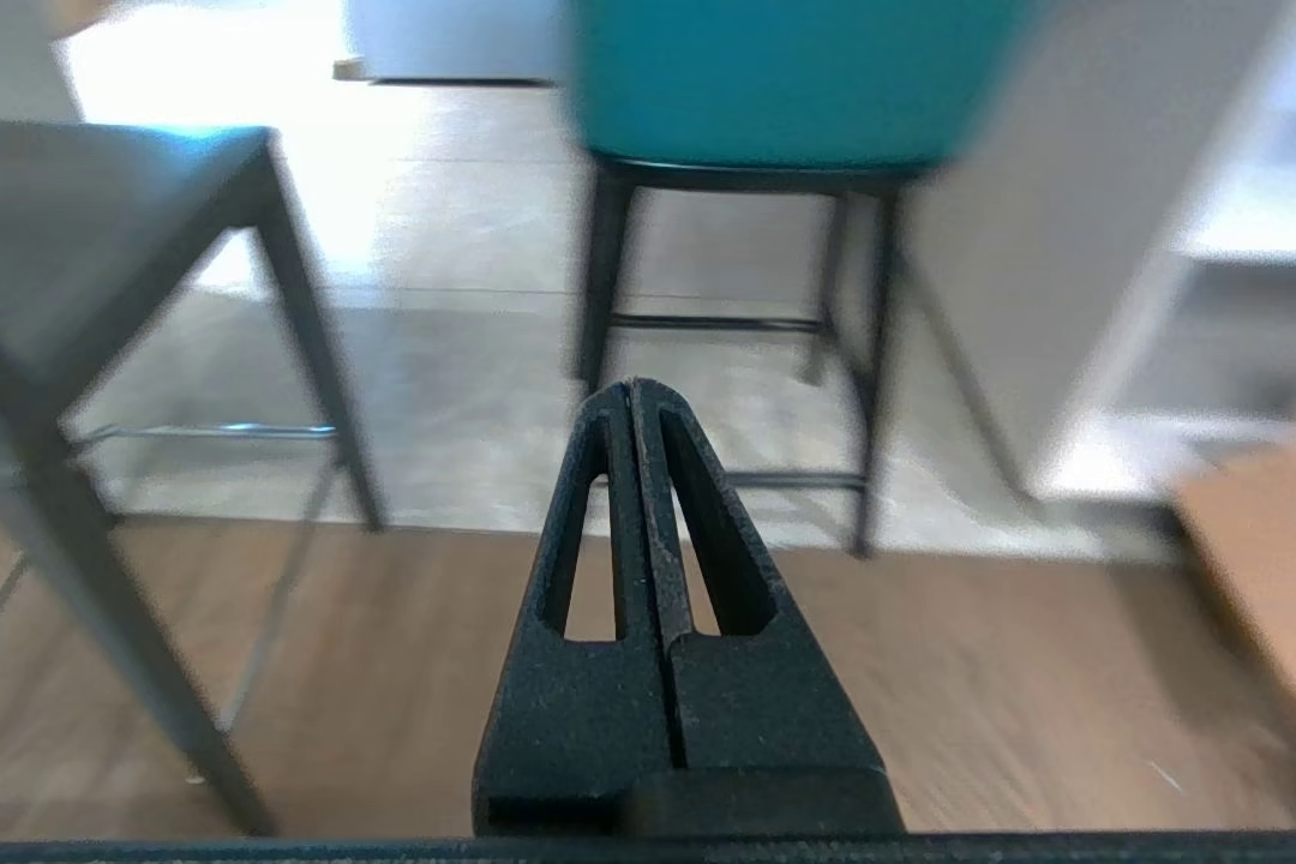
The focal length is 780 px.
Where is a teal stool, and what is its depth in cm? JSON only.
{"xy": [792, 97], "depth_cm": 61.9}
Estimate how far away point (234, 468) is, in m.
1.146
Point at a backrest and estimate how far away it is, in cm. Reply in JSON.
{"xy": [718, 82], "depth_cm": 61.1}
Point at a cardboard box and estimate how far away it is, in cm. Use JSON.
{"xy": [1257, 505], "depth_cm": 83.5}
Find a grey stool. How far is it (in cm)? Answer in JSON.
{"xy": [4, 238], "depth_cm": 54.6}
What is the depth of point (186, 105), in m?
2.148
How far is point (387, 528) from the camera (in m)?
1.062
